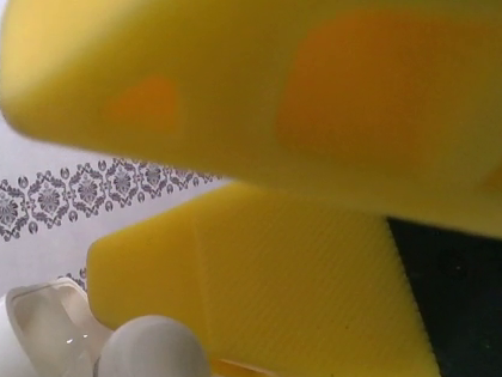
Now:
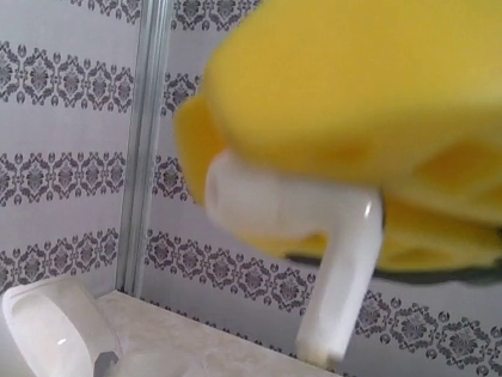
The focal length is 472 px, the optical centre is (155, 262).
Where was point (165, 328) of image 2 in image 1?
hidden
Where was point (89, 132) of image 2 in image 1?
hidden
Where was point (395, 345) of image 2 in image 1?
out of view
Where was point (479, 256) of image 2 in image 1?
moved
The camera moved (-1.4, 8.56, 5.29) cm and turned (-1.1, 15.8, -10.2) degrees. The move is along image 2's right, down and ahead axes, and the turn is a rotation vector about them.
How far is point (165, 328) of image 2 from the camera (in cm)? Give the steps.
Match in image 1: hidden, so can't triangulate
Depth by eye ≈ 71.5 cm
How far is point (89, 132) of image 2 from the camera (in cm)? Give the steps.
Match in image 1: hidden, so can't triangulate
Depth by eye ≈ 72.2 cm
